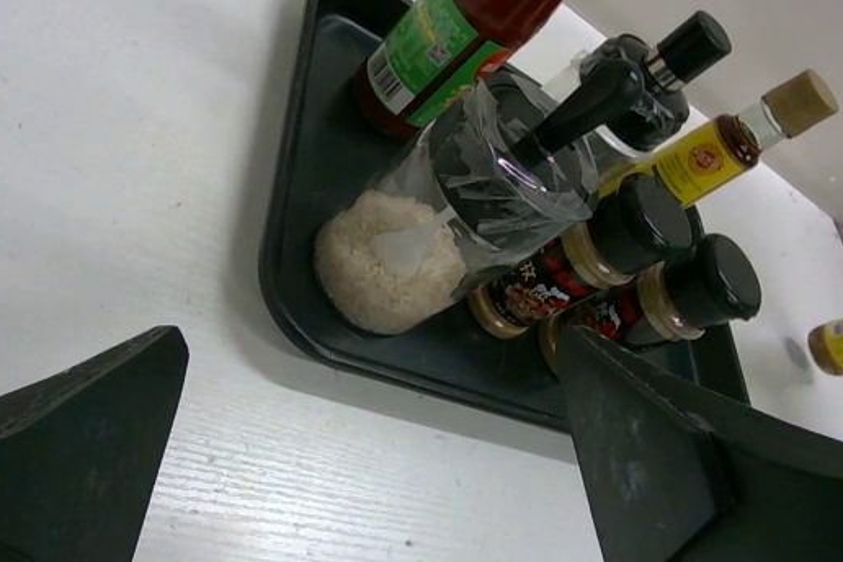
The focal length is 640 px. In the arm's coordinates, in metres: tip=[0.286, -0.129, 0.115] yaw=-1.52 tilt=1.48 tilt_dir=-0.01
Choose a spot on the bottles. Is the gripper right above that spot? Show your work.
Bottles: pixel (441, 26)
Spot straight below the gripper: (197, 452)
Gap right in the image ≈ 0.053 m
Gap up in the image ≈ 0.188 m
Image right, in the arm's axes = (cos(yaw), sin(yaw)) = (cos(-1.52), sin(-1.52)) = (0.051, -0.999)
Image up, in the arm's axes = (-sin(yaw), cos(yaw)) = (0.999, 0.051)
Move = gap right × image right + gap up × image up = 0.053 × (0.051, -0.999) + 0.188 × (0.999, 0.051) = (0.191, -0.043) m
Goal = tip + move = (0.286, -0.129) + (0.191, -0.043) = (0.477, -0.172) m
Distance to move = √(0.191² + (-0.043)²) = 0.196 m
Lined up (within 0.02 m)? 0.196 ≥ 0.02, so no
